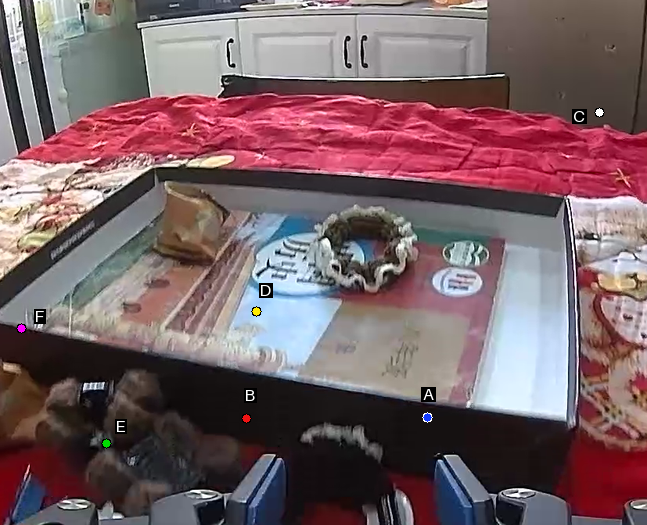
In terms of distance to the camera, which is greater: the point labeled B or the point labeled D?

The point labeled D is the more distant one.

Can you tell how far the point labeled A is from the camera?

Estimated at 205 mm.

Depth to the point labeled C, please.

Approximately 1308 mm.

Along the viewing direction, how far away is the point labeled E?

About 222 mm.

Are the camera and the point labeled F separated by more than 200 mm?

Yes.

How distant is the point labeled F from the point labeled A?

Best guess: 204 mm.

